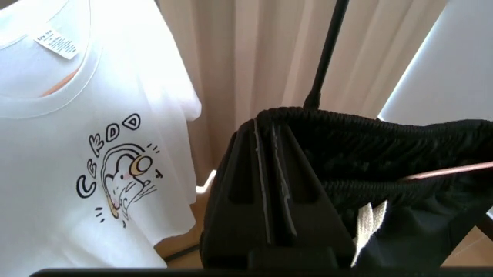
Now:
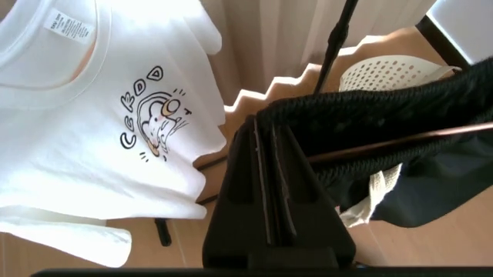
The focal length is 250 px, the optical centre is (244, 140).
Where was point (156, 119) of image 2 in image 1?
[122, 177]
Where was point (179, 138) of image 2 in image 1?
[144, 208]
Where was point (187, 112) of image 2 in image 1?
[158, 175]
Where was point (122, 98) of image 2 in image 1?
[91, 137]
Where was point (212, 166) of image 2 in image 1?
[177, 258]
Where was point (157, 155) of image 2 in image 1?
[116, 216]
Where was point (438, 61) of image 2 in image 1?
hidden
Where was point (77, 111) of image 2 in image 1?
[35, 132]
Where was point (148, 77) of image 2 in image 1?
[123, 123]
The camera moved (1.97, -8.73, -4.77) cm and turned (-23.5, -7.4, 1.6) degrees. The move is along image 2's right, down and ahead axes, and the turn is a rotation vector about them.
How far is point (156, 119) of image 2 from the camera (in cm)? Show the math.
Same point in image 1: (122, 177)
Lens distortion: small
Corrected for the turn = (122, 177) rotated by (23.5, 7.4, -1.6) degrees = (158, 76)
Disparity in y = 76 − 119 = -43 px
Pixels from centre = 76 − 140 = -64 px
Depth = (focal length × move down − pixels from centre × move ahead) / disparity = (250 × (-8.73) − (-64) × (-4.77)) / (-43) = (-2182.5 − 305.28) / (-43) = -2487.78 / (-43) = 57.9 cm
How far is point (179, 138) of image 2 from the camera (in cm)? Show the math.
Same point in image 1: (144, 208)
Lens distortion: small
Corrected for the turn = (144, 208) rotated by (23.5, 7.4, -1.6) degrees = (183, 105)
Disparity in y = 105 − 138 = -33 px
Pixels from centre = 105 − 140 = -35 px
Depth = (focal length × move down − pixels from centre × move ahead) / disparity = (250 × (-8.73) − (-35) × (-4.77)) / (-33) = (-2182.5 − 166.95) / (-33) = -2349.45 / (-33) = 71.2 cm
